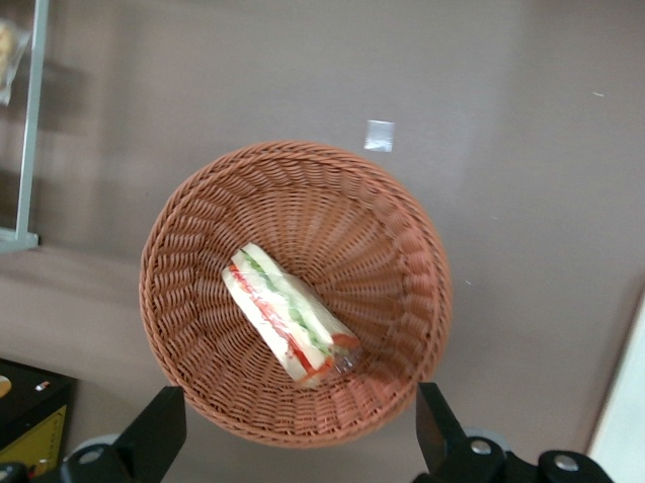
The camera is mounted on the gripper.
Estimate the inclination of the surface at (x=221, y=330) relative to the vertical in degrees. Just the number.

82

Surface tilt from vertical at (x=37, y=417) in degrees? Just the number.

3

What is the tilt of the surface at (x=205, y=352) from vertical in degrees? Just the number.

27

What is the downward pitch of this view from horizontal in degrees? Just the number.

83

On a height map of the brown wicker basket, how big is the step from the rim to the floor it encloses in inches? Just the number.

1.9

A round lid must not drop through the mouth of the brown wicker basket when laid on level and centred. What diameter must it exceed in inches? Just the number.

10.8

